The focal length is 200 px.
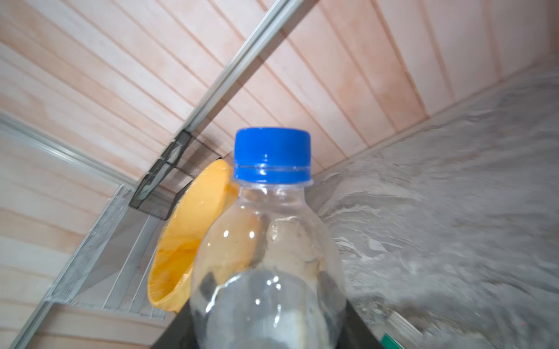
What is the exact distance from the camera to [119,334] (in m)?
0.632

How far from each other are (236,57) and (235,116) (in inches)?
6.69

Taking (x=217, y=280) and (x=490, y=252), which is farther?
(x=490, y=252)

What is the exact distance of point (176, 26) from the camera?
0.394m

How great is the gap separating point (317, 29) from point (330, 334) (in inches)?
17.12

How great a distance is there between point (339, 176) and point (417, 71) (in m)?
0.270

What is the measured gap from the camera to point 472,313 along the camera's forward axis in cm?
26.2

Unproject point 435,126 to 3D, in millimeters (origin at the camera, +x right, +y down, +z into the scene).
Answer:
(364, -92, 417)

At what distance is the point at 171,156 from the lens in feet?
1.600

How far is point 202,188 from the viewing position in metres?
0.487

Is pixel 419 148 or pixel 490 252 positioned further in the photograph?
pixel 419 148

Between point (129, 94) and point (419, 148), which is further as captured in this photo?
point (129, 94)

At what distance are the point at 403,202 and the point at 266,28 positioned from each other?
40.4 cm

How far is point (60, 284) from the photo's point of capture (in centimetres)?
54.5

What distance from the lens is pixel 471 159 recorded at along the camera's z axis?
34.2 cm

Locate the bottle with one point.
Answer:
(265,241)

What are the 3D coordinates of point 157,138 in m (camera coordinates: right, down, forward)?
(-0.344, -0.099, 0.620)

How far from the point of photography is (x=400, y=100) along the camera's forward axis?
44.0 centimetres
